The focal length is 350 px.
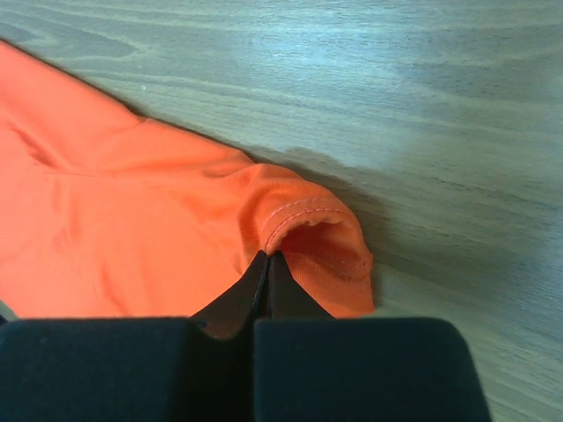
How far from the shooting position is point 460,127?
0.385 ft

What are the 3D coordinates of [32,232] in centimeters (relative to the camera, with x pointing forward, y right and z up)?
(33.3, -24.2, -1.8)

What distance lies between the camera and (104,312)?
302 millimetres

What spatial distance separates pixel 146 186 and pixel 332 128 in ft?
0.41

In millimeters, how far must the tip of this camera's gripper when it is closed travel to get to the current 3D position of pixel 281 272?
33

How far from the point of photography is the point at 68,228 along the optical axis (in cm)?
28.8

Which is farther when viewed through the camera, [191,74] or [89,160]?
[89,160]

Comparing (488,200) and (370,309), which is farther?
(370,309)

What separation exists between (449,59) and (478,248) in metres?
0.07

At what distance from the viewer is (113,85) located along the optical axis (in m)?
0.20

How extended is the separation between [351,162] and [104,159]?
0.539ft

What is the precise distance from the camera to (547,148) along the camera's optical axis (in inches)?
4.20

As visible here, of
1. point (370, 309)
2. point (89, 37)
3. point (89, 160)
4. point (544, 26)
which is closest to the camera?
point (544, 26)

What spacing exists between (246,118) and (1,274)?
43.6 cm

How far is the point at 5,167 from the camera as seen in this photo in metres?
0.31

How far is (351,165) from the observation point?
0.14 meters

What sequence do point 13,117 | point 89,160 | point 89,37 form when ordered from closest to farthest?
point 89,37 → point 89,160 → point 13,117

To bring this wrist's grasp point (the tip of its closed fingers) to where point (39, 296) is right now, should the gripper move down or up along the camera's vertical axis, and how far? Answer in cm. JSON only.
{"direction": "down", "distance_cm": 7.3}

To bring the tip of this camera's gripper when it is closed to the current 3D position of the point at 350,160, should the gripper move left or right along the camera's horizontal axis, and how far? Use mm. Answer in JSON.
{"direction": "right", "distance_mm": 33}

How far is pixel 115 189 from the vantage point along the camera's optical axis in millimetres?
230

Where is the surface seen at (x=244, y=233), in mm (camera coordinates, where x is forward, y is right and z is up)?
(159, -17, -9)

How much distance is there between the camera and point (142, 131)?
0.20m

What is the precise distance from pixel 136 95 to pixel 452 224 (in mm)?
177

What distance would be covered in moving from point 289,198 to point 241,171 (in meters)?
0.03

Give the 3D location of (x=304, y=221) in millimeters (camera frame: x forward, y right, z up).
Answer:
(134, 8, -3)

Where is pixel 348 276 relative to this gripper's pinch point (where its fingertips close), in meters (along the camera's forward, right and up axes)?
(0.003, 0.034, -0.008)

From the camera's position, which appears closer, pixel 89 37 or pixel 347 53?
pixel 347 53
